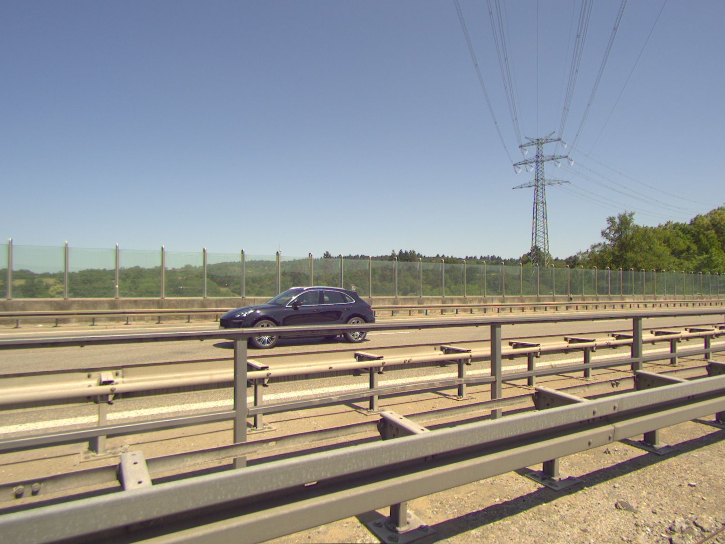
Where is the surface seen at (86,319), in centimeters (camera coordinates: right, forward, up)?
(-1243, 1982, -207)

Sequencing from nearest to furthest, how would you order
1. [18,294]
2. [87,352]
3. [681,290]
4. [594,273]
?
[87,352] → [18,294] → [594,273] → [681,290]

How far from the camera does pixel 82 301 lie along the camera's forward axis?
19781 millimetres

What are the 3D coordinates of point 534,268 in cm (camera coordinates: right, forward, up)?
(1393, 3640, 26)

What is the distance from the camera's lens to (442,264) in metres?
31.1

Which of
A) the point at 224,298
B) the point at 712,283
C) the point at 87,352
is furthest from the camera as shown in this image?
the point at 712,283

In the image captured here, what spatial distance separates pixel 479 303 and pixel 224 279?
17.4 m

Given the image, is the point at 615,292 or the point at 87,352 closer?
the point at 87,352

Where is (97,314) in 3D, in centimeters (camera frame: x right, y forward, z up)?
(-1148, 1905, -176)

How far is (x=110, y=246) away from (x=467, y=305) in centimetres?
2276

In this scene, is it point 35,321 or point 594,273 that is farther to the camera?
point 594,273

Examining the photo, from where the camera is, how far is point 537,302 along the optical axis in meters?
34.5

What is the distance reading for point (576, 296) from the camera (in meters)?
39.0

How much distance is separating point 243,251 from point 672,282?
47103mm

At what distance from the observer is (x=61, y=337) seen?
14.3 metres

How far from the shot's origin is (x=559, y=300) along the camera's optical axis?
3593cm

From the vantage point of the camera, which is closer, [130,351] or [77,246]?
[130,351]

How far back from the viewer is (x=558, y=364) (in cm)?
821

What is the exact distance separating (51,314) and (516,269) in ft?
100

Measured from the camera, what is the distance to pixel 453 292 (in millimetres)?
31562

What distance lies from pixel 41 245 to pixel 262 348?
1413 centimetres

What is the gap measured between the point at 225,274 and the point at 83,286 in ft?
21.2

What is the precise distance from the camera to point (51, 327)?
1772 centimetres
